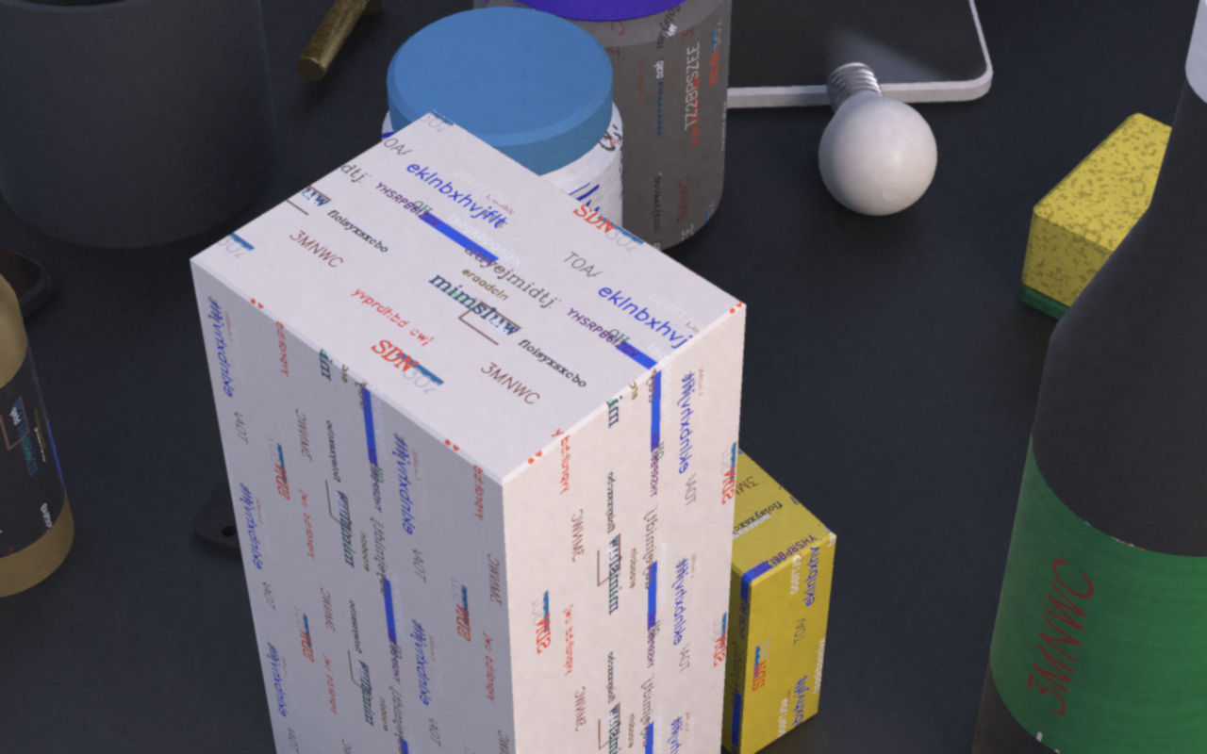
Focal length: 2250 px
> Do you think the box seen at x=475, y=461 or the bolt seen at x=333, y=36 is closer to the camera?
The box
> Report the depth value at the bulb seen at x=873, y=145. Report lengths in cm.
~68.5cm
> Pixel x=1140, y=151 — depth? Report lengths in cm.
~67.5cm
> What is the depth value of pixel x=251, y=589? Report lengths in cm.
~51.8cm
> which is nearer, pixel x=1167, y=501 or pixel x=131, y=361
Pixel x=1167, y=501
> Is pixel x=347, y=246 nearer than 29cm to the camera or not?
No
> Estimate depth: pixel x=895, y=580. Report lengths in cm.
~60.5cm
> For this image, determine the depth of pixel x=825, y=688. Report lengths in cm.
~57.9cm
